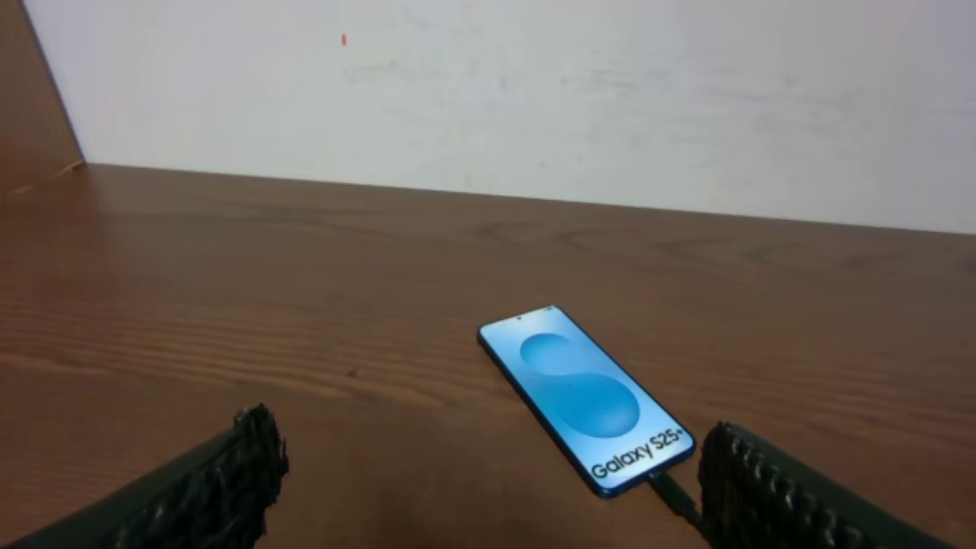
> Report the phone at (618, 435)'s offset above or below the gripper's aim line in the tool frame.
down: 14.6 cm
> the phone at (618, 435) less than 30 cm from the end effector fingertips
yes
